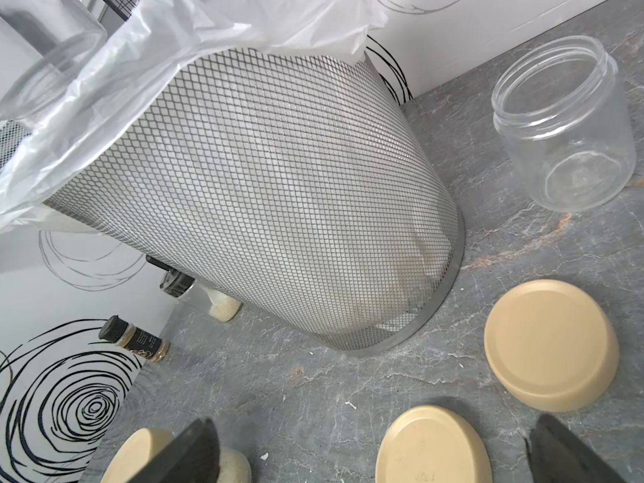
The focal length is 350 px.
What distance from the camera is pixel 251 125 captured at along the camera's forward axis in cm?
20.2

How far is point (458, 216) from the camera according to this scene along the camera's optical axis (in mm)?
337

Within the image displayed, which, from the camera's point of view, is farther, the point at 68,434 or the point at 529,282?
the point at 68,434

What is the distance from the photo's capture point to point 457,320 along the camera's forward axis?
294 millimetres

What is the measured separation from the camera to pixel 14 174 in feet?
0.618

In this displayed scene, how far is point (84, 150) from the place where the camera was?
18.2 centimetres

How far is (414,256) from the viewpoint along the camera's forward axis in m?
0.297

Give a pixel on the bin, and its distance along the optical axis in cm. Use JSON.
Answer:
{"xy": [264, 183], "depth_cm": 22.1}

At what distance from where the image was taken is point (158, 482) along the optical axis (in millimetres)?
77

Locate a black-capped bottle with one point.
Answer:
(205, 297)

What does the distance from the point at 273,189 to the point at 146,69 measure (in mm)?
85

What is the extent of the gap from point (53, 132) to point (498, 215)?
326mm

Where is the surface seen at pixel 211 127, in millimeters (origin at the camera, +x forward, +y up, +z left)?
(196, 57, 57)

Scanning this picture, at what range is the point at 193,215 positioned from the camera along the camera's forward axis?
8.80 inches

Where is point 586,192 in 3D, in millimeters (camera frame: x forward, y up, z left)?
(242, 36, -207)

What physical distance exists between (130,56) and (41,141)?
56mm

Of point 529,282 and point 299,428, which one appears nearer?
point 529,282

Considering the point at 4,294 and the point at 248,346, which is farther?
the point at 4,294

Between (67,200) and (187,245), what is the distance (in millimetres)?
63
